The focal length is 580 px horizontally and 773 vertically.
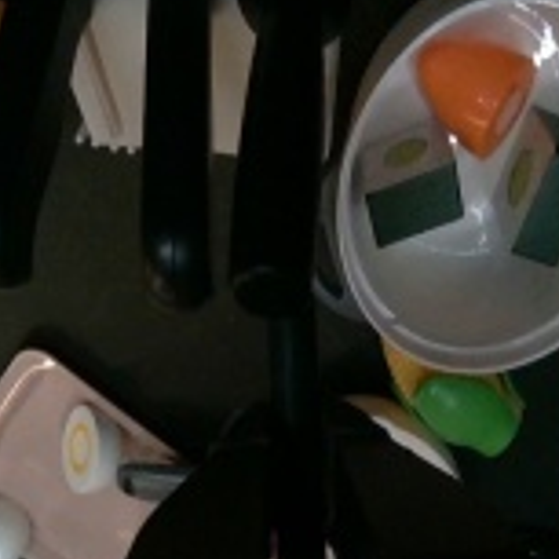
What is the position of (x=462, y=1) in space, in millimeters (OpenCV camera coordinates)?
(66, -75, 216)

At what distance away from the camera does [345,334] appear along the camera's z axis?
12.28 inches

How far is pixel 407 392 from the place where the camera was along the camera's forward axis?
28.9cm

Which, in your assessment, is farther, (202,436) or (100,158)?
(202,436)

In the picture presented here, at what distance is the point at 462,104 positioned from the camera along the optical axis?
23.5 cm

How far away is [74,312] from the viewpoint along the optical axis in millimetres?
324

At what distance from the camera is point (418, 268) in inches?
10.76

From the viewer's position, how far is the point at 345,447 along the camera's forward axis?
4.08 inches

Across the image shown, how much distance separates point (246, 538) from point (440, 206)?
17.8 centimetres

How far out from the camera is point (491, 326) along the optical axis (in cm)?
25.7

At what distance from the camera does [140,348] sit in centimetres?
33.0

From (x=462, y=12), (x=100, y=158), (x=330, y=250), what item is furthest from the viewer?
(x=100, y=158)

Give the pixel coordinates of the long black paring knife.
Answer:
(290, 104)

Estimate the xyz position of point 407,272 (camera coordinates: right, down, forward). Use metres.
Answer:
(0.059, -0.002, 0.268)

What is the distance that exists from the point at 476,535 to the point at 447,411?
0.21m

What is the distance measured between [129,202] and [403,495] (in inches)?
9.19

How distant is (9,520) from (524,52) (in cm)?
37.0

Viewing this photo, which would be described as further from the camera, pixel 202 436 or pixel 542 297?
pixel 202 436
